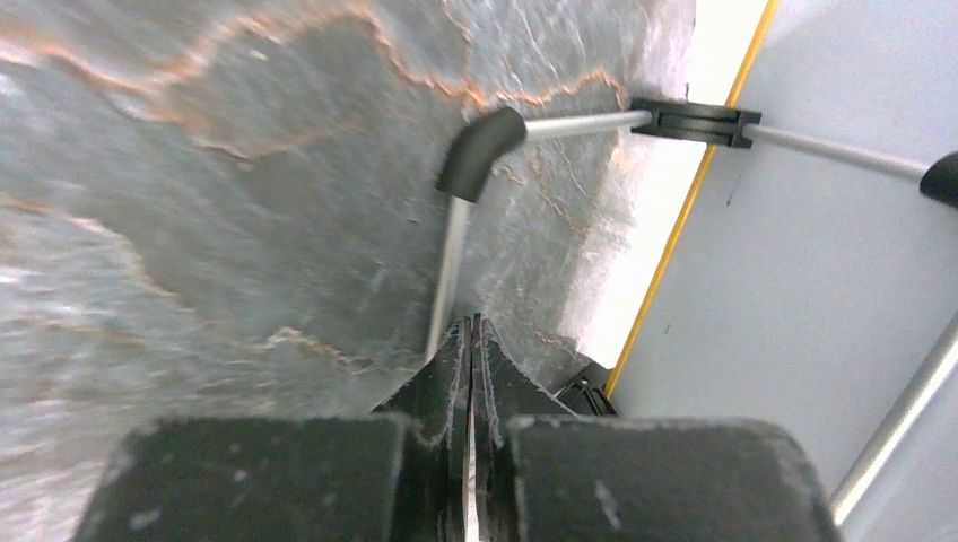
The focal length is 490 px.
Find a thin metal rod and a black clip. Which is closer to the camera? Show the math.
Thin metal rod: pixel (939, 364), depth ≈ 10.3 cm
Black clip: pixel (703, 123), depth ≈ 17.4 cm
Depths: 10.3 < 17.4
Answer: thin metal rod
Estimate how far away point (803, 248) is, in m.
0.149
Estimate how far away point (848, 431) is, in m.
0.127
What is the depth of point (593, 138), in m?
0.168
